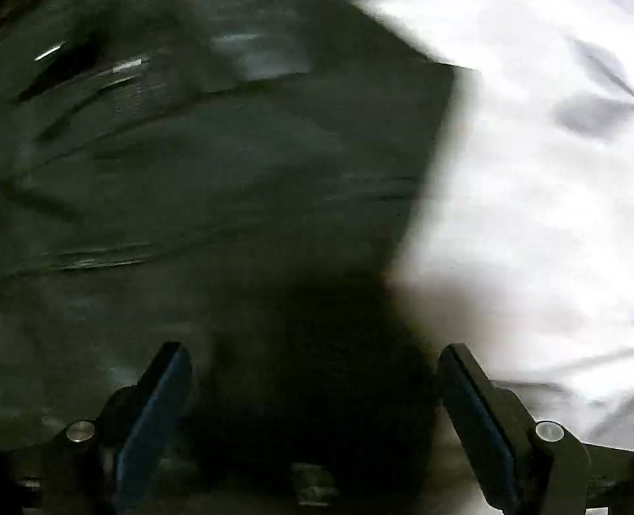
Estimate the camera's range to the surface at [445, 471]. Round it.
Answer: 17 centimeters
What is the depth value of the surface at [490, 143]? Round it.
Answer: 19 centimeters
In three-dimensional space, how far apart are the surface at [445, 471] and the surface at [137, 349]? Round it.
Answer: 16 centimeters
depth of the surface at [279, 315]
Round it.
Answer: 18 centimeters
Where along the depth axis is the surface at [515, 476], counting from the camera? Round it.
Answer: 6 centimeters
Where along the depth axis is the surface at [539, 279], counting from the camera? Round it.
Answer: 18 centimeters
